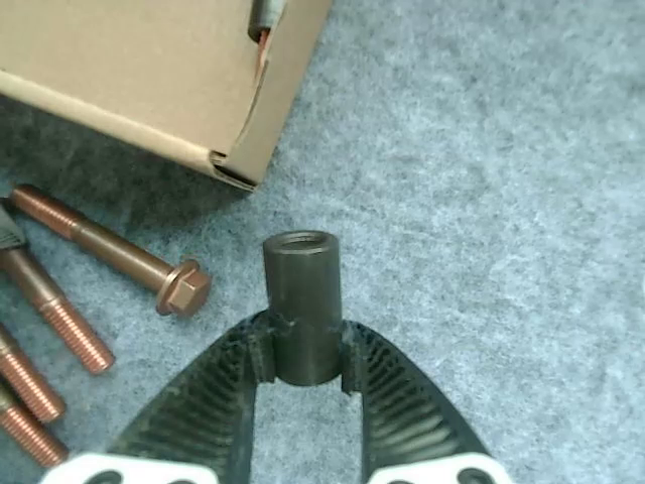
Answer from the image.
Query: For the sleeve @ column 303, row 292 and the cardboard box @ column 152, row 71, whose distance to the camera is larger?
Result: The cardboard box
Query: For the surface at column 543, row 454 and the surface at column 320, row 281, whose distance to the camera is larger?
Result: The surface at column 543, row 454
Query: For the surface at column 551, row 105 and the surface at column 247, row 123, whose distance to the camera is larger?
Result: The surface at column 551, row 105
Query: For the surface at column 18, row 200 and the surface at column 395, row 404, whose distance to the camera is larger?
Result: The surface at column 18, row 200
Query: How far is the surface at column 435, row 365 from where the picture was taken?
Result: Approximately 6.0 in
